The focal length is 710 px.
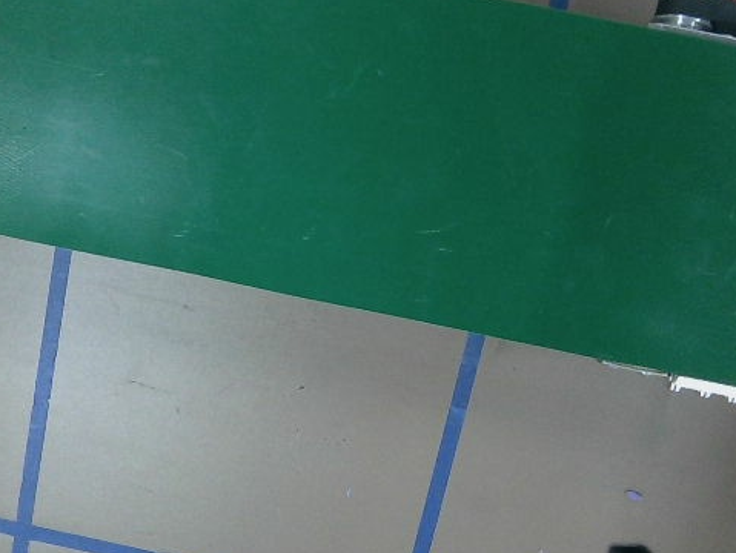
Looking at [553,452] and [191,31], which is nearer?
[191,31]

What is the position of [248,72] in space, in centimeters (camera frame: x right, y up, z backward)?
(-5.4, 9.2, -32.4)

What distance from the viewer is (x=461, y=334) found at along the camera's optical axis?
409mm

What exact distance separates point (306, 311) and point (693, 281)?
200mm

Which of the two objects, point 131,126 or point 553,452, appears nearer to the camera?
point 131,126

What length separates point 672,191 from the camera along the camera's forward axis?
1.083ft

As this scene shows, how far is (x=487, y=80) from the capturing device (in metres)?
0.323

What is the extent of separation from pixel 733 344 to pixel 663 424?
9.4cm

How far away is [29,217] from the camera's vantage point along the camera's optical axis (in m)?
0.332

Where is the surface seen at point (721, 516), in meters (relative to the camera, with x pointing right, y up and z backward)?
(0.208, -0.142, -0.424)

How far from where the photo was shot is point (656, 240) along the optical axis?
0.333m

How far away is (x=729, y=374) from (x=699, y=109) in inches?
4.83

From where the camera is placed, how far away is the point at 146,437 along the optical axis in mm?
420

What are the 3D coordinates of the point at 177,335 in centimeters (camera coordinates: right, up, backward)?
(-11.2, -3.5, -41.0)

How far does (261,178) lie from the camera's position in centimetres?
32.9

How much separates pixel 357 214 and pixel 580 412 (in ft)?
0.614

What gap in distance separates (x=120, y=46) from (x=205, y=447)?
0.230 m

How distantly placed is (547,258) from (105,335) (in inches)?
9.98

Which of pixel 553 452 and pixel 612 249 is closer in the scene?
pixel 612 249

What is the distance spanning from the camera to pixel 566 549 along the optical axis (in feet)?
1.403

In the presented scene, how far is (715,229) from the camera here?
332 mm
